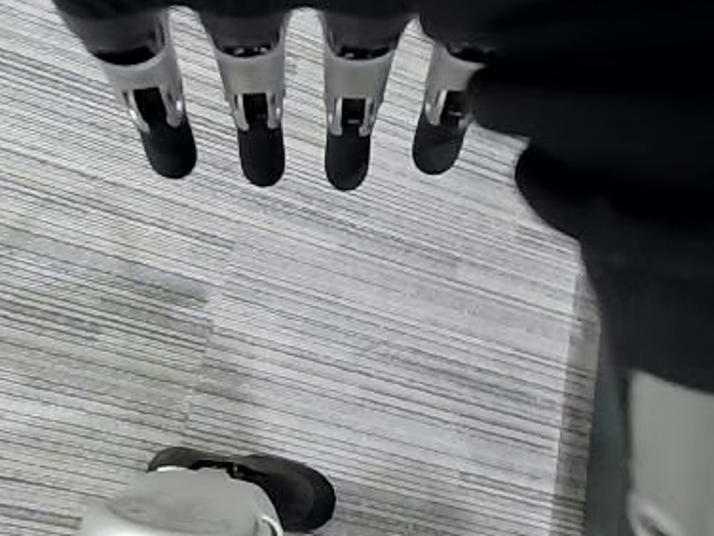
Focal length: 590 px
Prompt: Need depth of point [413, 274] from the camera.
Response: Looks like 0.669 meters.

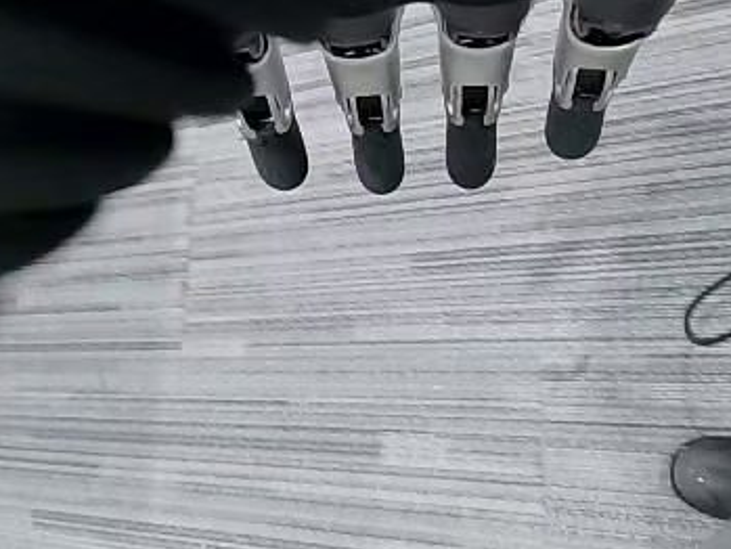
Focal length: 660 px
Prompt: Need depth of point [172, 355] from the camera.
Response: Looks like 0.881 meters.

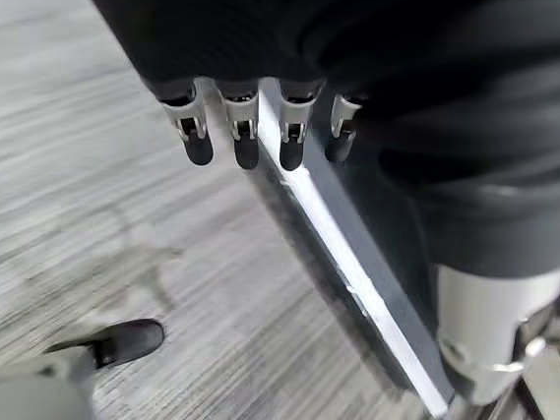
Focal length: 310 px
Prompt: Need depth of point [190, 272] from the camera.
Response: Looks like 0.607 meters.

